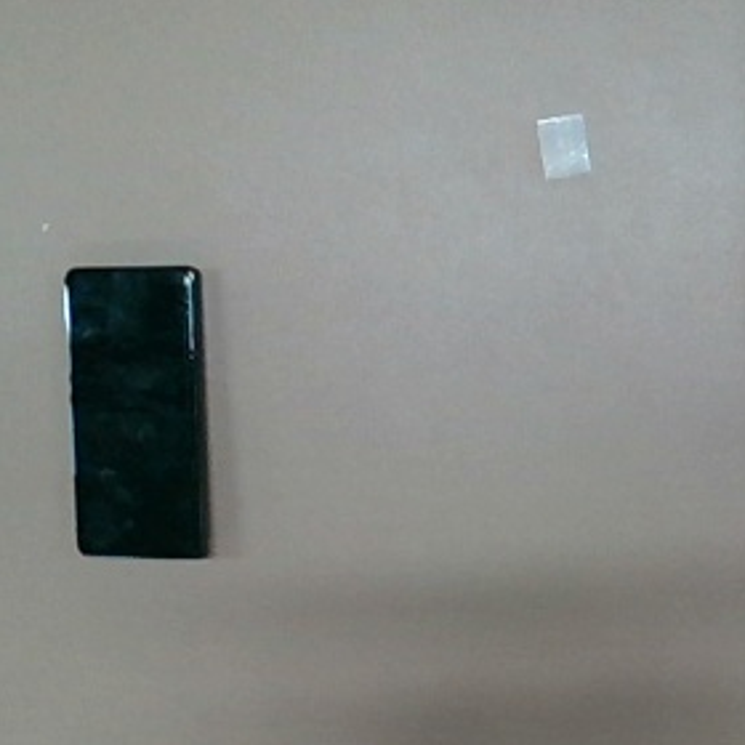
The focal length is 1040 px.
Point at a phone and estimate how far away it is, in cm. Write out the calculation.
Location: (137, 317)
Edges: (132, 270), (143, 557)
Span in pixels = √((143 - 132)² + (557 - 270)²) = 287 px
Actual span ≈ 15.4 cm
Depth = focal length · actual span / span in pixels = 1040 · 15.4 / 287 = 55.8 cm
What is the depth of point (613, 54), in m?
0.520
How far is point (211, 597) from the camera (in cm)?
57.3
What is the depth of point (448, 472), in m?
0.556
